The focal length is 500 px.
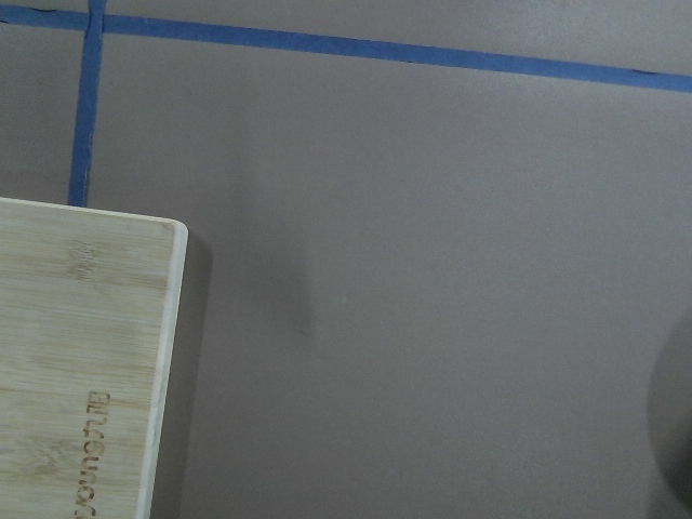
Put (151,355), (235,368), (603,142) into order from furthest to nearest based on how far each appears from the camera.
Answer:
(603,142), (235,368), (151,355)

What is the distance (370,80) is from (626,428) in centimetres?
24.0

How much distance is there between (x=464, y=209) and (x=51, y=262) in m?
0.21

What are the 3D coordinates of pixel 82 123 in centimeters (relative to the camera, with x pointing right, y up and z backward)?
(-13.8, 7.3, -26.3)

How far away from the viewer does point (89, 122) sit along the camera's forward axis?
0.26 metres

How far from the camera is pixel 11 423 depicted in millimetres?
236

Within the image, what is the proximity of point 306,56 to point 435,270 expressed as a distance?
5.37 inches

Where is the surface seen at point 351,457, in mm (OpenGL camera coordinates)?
(3, -104, -267)

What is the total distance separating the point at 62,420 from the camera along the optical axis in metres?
0.24

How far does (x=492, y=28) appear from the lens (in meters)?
0.28

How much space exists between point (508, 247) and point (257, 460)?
17.7cm

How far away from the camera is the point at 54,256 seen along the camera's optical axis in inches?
9.50

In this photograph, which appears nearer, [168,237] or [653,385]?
[168,237]

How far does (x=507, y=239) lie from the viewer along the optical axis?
279 millimetres

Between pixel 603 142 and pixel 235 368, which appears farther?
pixel 603 142

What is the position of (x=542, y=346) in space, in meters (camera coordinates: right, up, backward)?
(0.108, -0.046, -0.278)

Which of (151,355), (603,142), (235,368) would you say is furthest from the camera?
(603,142)

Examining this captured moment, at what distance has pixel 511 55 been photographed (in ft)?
0.93

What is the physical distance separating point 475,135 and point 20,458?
0.28 m

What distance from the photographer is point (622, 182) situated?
286 millimetres

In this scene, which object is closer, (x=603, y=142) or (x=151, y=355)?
(x=151, y=355)

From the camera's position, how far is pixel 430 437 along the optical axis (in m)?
0.27

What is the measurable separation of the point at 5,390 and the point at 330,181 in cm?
18.8
